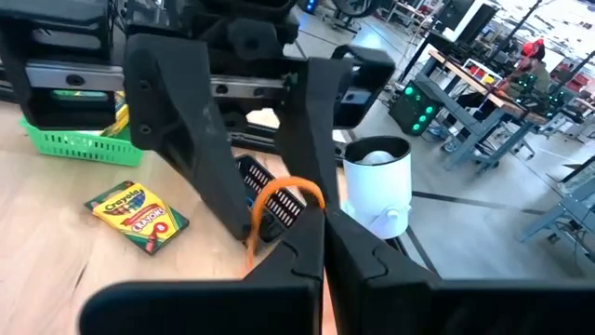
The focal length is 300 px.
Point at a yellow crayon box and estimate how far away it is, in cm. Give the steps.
Location: (126, 206)
Opposite edges: (106, 191), (171, 238)
Size in pixels = sqrt((171 - 106)^2 + (238 - 191)^2) = 80 px
Actual size ≈ 11.2 cm
Depth = focal length * actual size / size in pixels = 300 * 11.2 / 80 = 42.0 cm
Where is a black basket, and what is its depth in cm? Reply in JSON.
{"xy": [284, 205], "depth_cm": 50.0}
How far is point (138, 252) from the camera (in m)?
0.37
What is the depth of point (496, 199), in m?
3.20
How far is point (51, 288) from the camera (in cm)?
31.0
